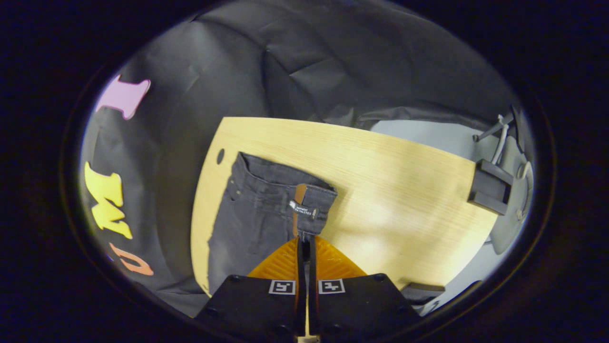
true distance the waist near <280, 190> to point <180, 143> - 516 millimetres
point <401, 172> ↔ point <339, 224> distance - 110 millimetres
farther object (point <421, 179> | the waist near <280, 190>) - the waist near <280, 190>
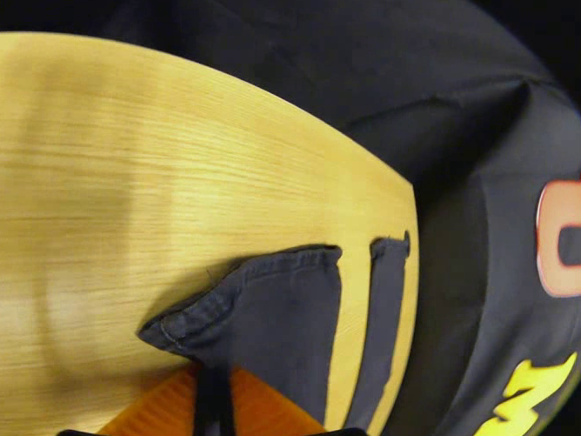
true distance point <112, 391> to the table near <47, 217> - 108 millimetres
point <306, 163> ↔ point <89, 260> distance - 213 millimetres
farther object (the table near <47, 217> | point <422, 136>) - point <422, 136>
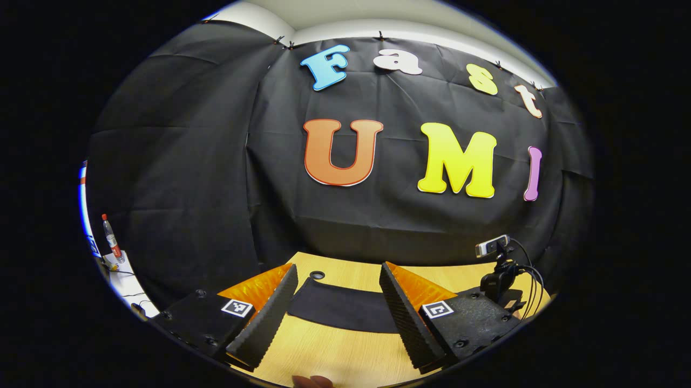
true distance point <436, 277> to point <253, 95> - 1260 millimetres
point <246, 111> ↔ point <467, 231> distance - 1160 millimetres
